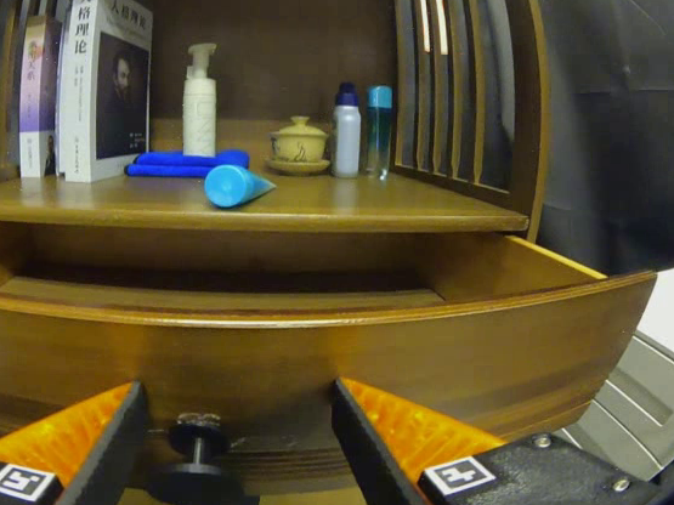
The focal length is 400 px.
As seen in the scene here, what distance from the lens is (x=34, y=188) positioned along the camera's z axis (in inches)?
11.74

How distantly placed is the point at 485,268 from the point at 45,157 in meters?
0.510

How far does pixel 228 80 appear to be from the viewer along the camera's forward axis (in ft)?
1.780

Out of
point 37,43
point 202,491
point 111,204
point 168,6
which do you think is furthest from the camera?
point 168,6

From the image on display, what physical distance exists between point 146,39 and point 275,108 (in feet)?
0.763

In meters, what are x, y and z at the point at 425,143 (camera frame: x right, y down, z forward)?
(0.131, -0.168, 0.531)

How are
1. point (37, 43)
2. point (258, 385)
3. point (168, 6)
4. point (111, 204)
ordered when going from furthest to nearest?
point (168, 6) > point (37, 43) > point (111, 204) > point (258, 385)

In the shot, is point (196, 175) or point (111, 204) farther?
point (196, 175)

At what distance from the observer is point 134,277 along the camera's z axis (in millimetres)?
393

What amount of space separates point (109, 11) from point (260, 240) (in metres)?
0.358

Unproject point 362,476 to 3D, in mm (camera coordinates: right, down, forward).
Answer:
(14, 80, 106)

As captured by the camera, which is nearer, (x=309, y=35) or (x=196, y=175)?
(x=196, y=175)

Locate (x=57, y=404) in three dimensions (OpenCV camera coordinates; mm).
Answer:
(-109, 78, 124)

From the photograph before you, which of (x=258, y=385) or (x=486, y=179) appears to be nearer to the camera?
(x=258, y=385)

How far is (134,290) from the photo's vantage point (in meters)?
0.362

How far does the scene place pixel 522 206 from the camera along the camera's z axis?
1.076 ft

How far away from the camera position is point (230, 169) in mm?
264

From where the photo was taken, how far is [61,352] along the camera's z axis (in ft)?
0.386

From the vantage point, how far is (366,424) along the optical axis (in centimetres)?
11.7

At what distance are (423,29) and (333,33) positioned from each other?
16.3 centimetres

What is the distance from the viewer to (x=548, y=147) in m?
0.296

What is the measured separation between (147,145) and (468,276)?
45.8cm

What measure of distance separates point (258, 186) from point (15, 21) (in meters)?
0.381
